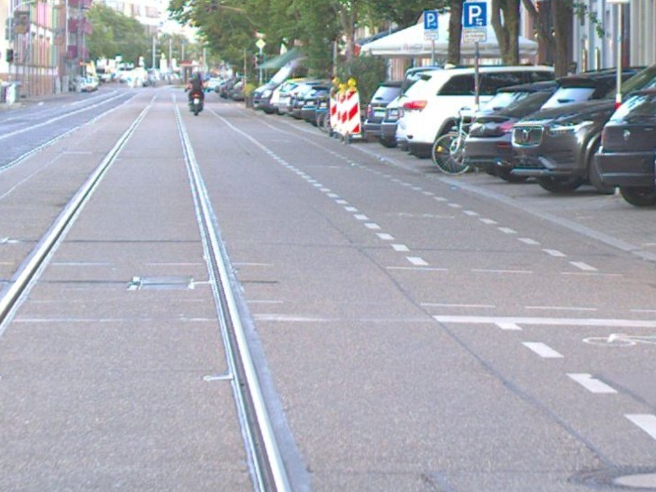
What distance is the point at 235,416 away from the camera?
45.7ft

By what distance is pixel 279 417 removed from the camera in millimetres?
14117

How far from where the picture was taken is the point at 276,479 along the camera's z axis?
39.2 ft

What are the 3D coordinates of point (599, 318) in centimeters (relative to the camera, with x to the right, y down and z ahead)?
(172, 46, 1969)

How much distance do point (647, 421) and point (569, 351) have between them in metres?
3.62

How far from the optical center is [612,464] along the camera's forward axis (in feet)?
40.1

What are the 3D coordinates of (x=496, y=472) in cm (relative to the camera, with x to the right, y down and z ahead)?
(65, 87, 1202)

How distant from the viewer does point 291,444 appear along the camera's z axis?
1293 cm

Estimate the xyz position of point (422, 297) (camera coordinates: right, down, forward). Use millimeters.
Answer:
(650, 348, 21304)

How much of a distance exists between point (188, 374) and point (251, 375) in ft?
1.05

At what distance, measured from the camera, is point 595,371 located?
15911 mm

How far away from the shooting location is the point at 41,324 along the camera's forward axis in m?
18.9

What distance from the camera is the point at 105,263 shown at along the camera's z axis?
24.6 meters

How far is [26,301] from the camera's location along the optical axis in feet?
67.1
